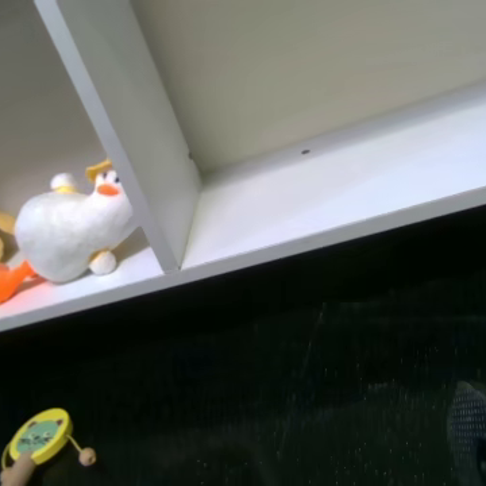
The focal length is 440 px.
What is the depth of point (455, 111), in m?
0.385
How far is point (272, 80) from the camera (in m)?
0.443
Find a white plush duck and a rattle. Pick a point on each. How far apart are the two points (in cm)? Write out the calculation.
White plush duck: at (74, 224), depth ≈ 34.8 cm
Rattle: at (41, 438), depth ≈ 33.9 cm
Offset in the image plane ≈ 16.6 cm
Depth offset = 34.8 − 33.9 = 0.9 cm
Total distance = √(offset in the image plane² + depth offset²) = √(16.6² + 0.9²) = 16.6 cm
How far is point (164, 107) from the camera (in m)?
0.417
